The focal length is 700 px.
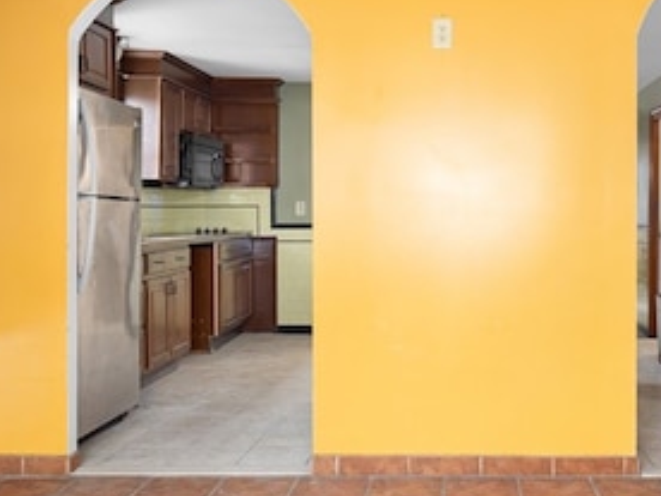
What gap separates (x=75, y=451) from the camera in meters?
3.64

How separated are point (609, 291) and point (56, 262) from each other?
254cm

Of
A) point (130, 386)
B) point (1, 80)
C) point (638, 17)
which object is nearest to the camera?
point (638, 17)

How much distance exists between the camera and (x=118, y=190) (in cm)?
409

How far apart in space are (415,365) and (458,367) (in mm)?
198

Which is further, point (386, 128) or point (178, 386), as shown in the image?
point (178, 386)

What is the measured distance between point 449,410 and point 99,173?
84.1 inches

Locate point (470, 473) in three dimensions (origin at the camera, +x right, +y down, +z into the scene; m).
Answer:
(0.65, 1.02, 3.16)

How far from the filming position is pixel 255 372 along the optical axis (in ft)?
17.9

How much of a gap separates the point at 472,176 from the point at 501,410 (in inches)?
42.6

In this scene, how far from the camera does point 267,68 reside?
659 centimetres

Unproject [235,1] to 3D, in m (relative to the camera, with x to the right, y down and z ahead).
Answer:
(-0.54, -1.53, 4.46)

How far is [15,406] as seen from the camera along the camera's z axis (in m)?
3.61

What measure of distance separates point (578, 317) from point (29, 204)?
8.42 ft

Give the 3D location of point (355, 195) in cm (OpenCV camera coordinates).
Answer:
(14, -24, 324)

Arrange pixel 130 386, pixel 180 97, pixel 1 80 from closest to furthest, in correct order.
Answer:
1. pixel 1 80
2. pixel 130 386
3. pixel 180 97

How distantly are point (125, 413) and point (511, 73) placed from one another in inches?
115

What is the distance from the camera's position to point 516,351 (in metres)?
3.12

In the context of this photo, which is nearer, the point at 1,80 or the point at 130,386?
the point at 1,80

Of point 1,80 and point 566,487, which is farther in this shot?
point 1,80

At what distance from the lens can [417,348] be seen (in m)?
3.21

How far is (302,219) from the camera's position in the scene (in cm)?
730

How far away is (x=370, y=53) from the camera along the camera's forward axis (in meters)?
3.19
